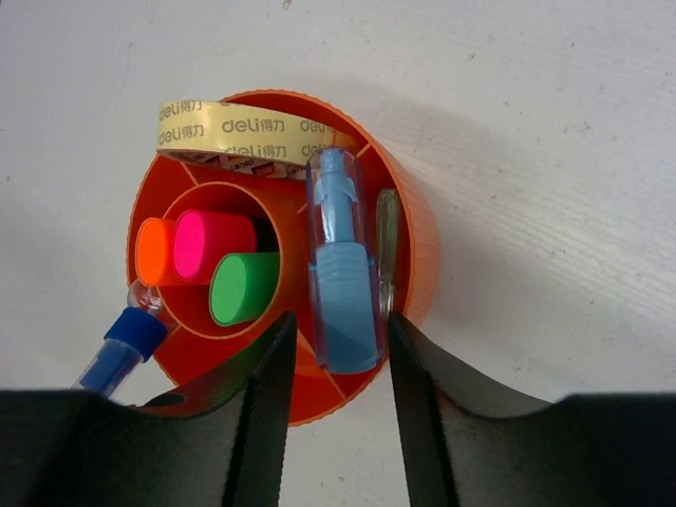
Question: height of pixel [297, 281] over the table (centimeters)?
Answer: It's 10.8cm up.

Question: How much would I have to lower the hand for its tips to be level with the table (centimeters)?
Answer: The tips are 11.1cm up.

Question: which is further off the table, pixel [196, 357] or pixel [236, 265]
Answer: It's pixel [236, 265].

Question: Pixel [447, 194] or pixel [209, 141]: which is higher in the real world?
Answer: Pixel [209, 141] is higher.

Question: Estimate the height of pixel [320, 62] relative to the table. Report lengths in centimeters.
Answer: Its height is 0.0cm.

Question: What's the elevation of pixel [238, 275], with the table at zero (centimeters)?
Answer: Its height is 13.2cm.

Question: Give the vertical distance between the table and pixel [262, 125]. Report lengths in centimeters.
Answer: Its height is 12.0cm.

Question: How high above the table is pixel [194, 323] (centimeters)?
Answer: Its height is 11.6cm.

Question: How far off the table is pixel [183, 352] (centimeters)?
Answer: It's 8.4cm up.

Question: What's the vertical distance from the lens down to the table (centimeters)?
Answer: It's 25.0cm up.

